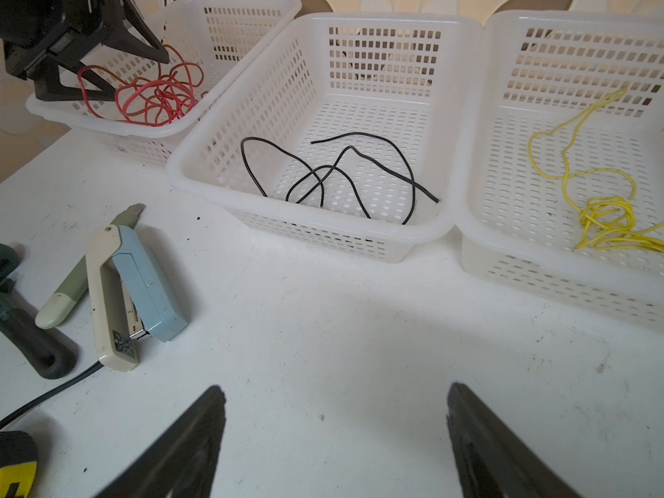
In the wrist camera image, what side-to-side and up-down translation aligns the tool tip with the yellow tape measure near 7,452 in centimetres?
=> Left 25.2 centimeters, down 14.4 centimeters.
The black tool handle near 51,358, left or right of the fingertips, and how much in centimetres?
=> Left 27.5 centimeters.
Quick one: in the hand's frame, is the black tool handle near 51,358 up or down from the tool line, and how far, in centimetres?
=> Down 12.9 centimeters.
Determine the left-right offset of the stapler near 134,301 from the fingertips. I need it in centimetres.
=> Left 19.1 centimeters.
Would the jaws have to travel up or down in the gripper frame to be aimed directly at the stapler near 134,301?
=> Down.
